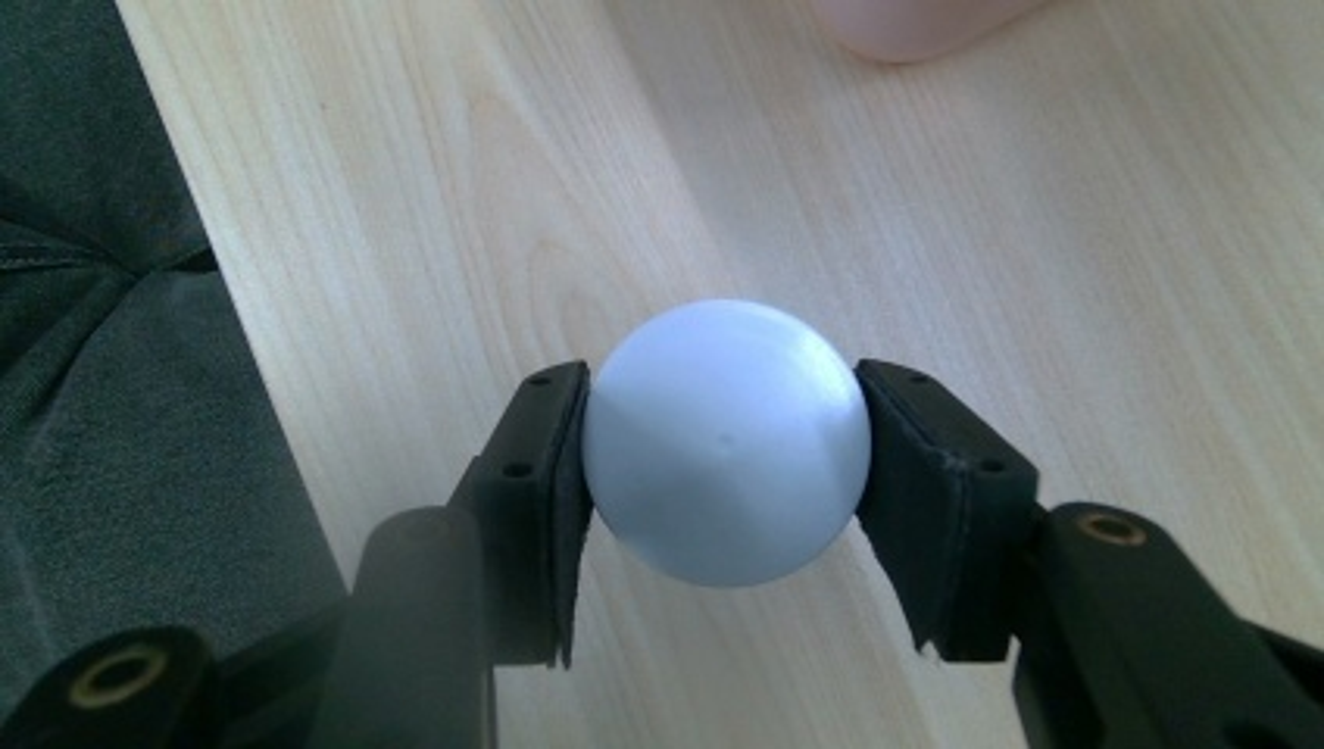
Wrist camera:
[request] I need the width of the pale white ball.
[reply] 3.8 centimeters
